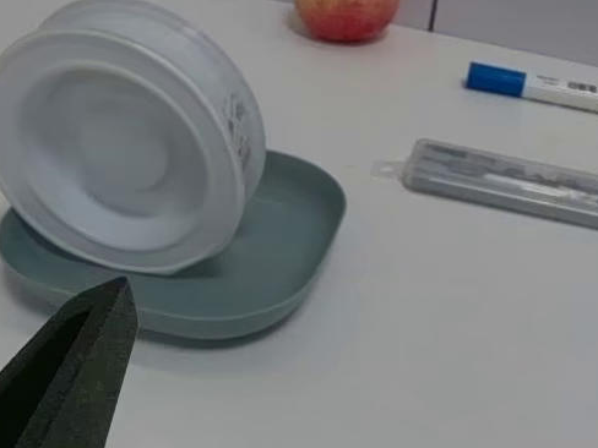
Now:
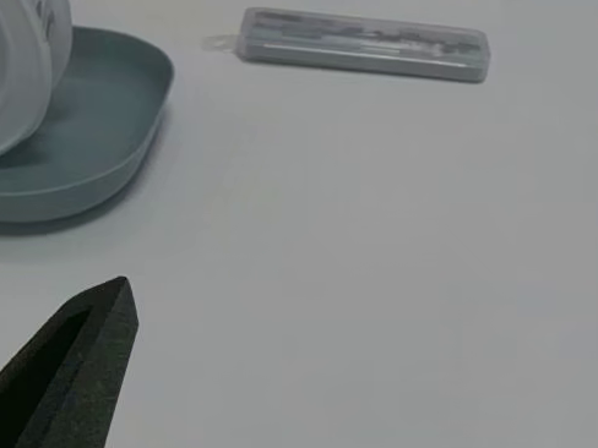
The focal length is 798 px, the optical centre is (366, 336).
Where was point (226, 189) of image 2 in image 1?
[380, 321]
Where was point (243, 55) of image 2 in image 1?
[408, 184]
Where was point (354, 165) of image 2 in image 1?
[503, 311]
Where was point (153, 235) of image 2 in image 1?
[309, 362]
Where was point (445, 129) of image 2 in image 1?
[595, 281]
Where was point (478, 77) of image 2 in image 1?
out of view
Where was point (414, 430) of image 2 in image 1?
out of view
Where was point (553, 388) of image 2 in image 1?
out of view
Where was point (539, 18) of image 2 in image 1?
out of view
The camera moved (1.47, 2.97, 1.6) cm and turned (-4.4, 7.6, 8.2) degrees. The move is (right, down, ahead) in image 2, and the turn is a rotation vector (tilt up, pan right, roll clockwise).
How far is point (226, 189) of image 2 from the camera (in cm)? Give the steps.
Match in image 1: (380, 321)
Lens distortion: small
Corrected for the turn = (380, 321) rotated by (4.4, -7.6, -8.2) degrees = (267, 265)
Shift in y = 265 − 189 = 76 px
Pixels from centre = 265 − 336 = -71 px
Depth = (focal length × move down − pixels from centre × move ahead) ÷ shift = (798 × 2.97 − (-71) × 1.6) ÷ 76 = (2370.06 − (-113.6)) ÷ 76 = 2483.66 ÷ 76 = 32.7 cm
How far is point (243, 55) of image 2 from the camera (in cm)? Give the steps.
Match in image 1: (408, 184)
Lens distortion: small
Corrected for the turn = (408, 184) rotated by (4.4, -7.6, -8.2) degrees = (275, 122)
Shift in y = 122 − 55 = 67 px
Pixels from centre = 122 − 336 = -214 px
Depth = (focal length × move down − pixels from centre × move ahead) ÷ shift = (798 × 2.97 − (-214) × 1.6) ÷ 67 = (2370.06 − (-342.4)) ÷ 67 = 2712.46 ÷ 67 = 40.5 cm
